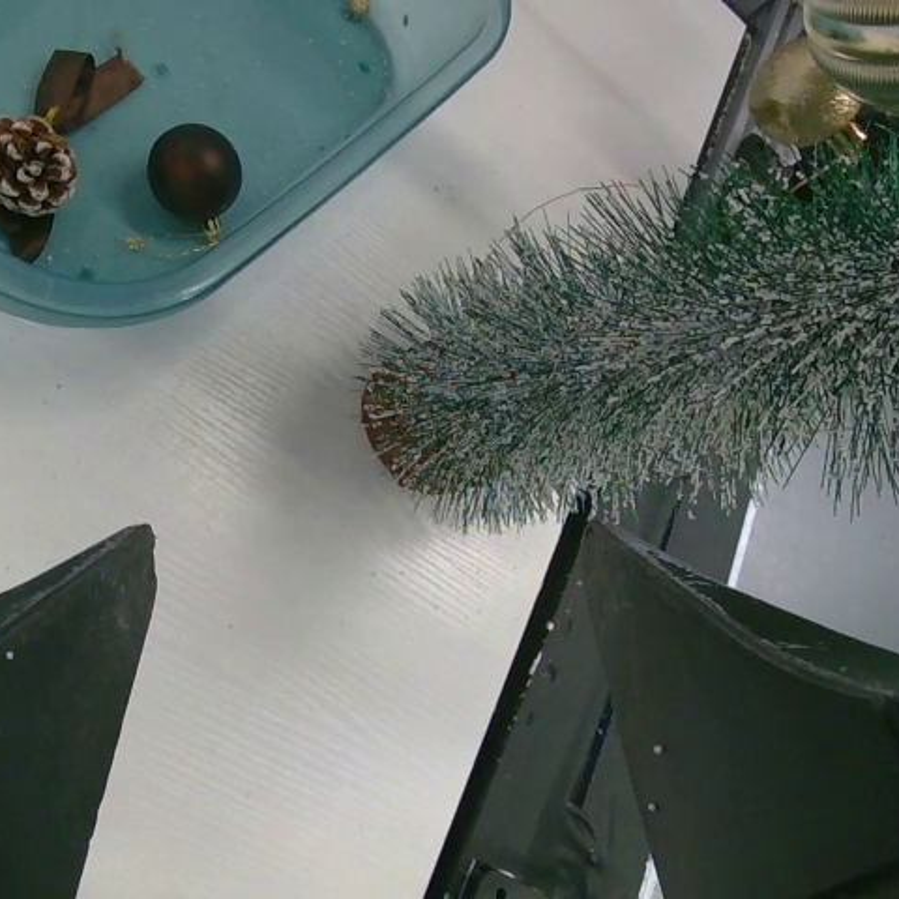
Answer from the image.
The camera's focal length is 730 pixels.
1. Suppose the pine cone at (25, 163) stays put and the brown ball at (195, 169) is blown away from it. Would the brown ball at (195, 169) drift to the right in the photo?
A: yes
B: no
A
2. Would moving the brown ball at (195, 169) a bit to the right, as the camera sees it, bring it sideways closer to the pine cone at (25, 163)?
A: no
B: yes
A
